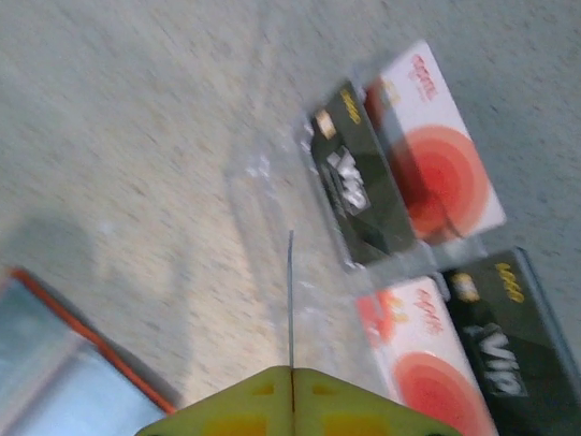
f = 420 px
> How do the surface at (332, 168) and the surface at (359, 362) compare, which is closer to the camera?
The surface at (332, 168).
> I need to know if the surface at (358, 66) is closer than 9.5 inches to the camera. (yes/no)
No.
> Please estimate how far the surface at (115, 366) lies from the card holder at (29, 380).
2.0 inches.
